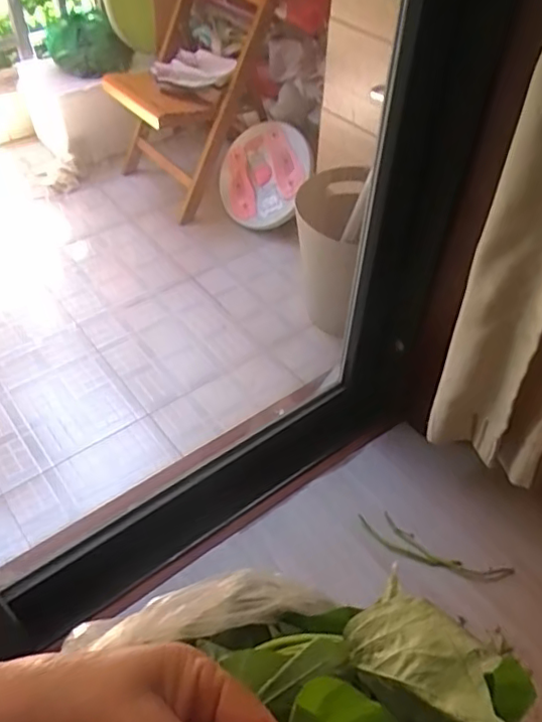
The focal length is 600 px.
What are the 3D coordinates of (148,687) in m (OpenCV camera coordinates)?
(-0.046, 0.123, 0.224)

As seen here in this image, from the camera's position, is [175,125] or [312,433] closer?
[312,433]

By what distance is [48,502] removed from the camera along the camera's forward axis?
106.7 centimetres

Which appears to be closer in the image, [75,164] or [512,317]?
[512,317]

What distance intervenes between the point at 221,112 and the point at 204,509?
111.7 centimetres

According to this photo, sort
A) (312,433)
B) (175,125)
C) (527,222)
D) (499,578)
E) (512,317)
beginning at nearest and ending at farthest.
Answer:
(527,222) → (512,317) → (499,578) → (312,433) → (175,125)

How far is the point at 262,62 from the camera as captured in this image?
1.617 meters

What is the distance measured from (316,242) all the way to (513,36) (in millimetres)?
665

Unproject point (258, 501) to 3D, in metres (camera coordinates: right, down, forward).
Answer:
(-0.021, 0.228, 0.968)

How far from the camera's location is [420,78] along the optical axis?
717 millimetres

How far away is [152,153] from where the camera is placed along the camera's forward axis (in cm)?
185.5

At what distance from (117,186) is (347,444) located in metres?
1.154

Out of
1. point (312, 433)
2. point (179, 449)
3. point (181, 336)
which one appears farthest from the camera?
point (181, 336)

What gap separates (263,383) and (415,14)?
728 mm

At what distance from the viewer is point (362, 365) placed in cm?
103.3

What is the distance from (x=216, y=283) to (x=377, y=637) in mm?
1260

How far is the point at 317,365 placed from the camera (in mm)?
1309

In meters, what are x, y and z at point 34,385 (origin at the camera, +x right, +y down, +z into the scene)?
(-0.497, 0.051, 1.251)

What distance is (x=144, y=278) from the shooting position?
148.0 cm

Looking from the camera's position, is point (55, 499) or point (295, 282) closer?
point (55, 499)

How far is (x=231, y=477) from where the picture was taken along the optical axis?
94.3 cm

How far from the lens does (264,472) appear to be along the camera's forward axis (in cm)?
97.7

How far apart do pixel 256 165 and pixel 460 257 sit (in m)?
0.912
